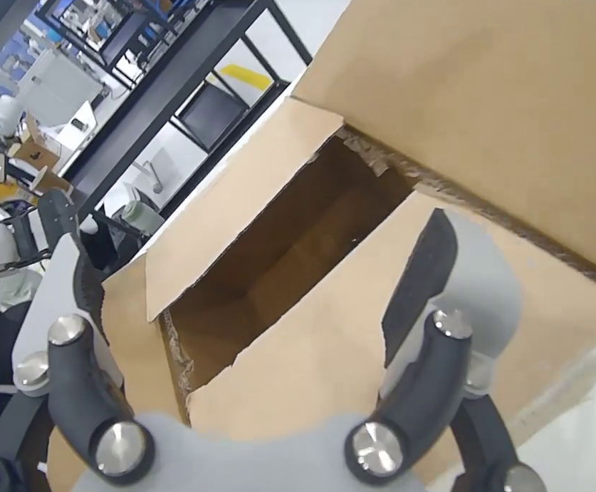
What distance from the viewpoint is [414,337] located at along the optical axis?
0.245ft

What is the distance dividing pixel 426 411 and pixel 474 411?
0.070 feet

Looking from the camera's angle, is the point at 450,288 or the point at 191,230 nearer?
the point at 450,288

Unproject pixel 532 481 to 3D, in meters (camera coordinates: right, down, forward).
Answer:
(0.046, 0.046, 0.075)

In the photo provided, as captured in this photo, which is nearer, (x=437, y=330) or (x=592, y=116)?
(x=437, y=330)

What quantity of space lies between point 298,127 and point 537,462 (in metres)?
0.309

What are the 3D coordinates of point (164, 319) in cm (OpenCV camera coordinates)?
(-11.7, 6.6, 30.2)

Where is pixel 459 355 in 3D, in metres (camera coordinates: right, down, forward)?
(0.030, 0.021, 0.070)

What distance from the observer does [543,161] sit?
0.571 ft

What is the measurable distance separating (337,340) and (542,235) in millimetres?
114

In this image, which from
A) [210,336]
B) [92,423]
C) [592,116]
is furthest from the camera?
[210,336]

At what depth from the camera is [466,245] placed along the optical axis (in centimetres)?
7.8

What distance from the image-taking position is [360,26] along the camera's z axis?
0.957ft

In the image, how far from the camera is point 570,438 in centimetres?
25.7

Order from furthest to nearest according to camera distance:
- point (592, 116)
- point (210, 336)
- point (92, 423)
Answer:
1. point (210, 336)
2. point (592, 116)
3. point (92, 423)

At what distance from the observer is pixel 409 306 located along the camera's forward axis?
0.082 metres

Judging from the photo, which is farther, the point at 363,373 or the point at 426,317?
the point at 363,373

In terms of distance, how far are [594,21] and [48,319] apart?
269 mm

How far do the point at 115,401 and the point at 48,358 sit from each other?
17 mm

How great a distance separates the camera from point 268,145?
326 millimetres

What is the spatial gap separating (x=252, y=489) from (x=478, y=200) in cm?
17.9

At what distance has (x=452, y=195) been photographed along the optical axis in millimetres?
207

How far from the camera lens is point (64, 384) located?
2.63 inches
